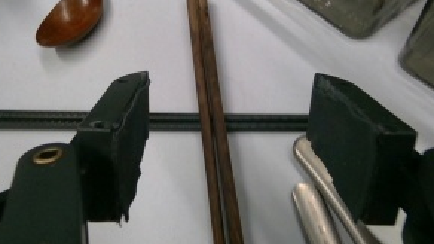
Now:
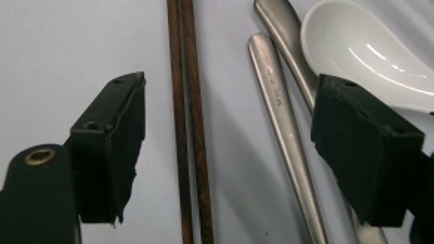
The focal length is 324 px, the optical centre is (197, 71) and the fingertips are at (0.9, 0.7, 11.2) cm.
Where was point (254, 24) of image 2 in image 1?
[297, 172]
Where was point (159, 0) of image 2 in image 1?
[196, 149]
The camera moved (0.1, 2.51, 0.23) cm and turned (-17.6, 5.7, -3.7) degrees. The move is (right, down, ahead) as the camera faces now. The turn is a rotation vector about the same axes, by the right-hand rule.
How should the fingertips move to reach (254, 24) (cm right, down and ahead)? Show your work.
In image 1: (297, 172)
Lens distortion: small
Without the rotation = (297, 172) rotated by (17.6, -5.7, 3.7) degrees = (256, 73)
Parallax in y = 73 - 24 = 49 px
Pixels from centre = 73 - 71 = 2 px
Depth = (focal length * move down - pixels from centre * move ahead) / parallax = (324 * 2.51 - 2 * 0.23) / 49 = (813.24 - 0.46) / 49 = 812.78 / 49 = 16.6 cm
Right of the camera = (x - centre x) * depth / focal length = (254 - 197) * 16.6 / 324 = 2.9 cm
Down from the camera = (y - centre y) * depth / focal length = (24 - 71) * 16.6 / 324 = -2.4 cm
From the fingertips = (right, down, depth) - fingertips = (2.9, -2.4, 16.6) - (0.9, 0.7, 11.2) = (2.0, -3.1, 5.4) cm
Between the fingers? no
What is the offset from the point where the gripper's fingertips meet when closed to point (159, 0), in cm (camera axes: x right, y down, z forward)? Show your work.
In image 1: (196, 149)
Lens distortion: small
Without the rotation = (196, 149) rotated by (17.6, -5.7, 3.7) degrees = (162, 47)
Parallax in y = 47 - 0 = 47 px
Pixels from centre = 47 - 71 = -24 px
Depth = (focal length * move down - pixels from centre * move ahead) / parallax = (324 * 2.51 - (-24) * 0.23) / 47 = (813.24 - (-5.52)) / 47 = 818.76 / 47 = 17.4 cm
Right of the camera = (x - centre x) * depth / focal length = (159 - 197) * 17.4 / 324 = -2.0 cm
Down from the camera = (y - centre y) * depth / focal length = (0 - 71) * 17.4 / 324 = -3.8 cm
From the fingertips = (right, down, depth) - fingertips = (-2.0, -3.8, 17.4) - (0.9, 0.7, 11.2) = (-2.9, -4.5, 6.2) cm
Between the fingers? no
